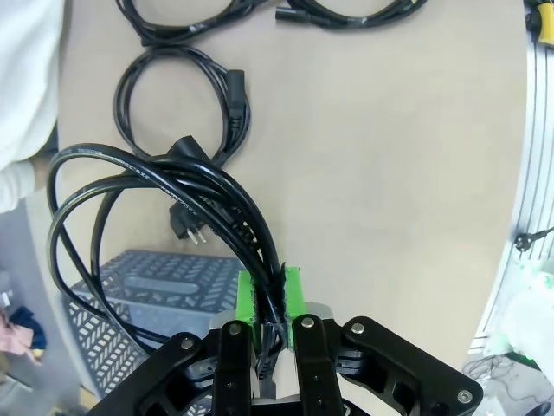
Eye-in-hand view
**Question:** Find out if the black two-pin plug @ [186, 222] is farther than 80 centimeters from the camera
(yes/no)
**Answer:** no

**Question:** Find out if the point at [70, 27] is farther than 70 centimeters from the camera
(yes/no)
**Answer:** no

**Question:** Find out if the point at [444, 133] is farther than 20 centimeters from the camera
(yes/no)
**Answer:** yes

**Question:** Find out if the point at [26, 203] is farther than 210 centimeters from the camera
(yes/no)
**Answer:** no

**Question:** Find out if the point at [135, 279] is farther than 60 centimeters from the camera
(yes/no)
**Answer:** no

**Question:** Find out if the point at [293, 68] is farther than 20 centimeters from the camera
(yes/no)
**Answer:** yes

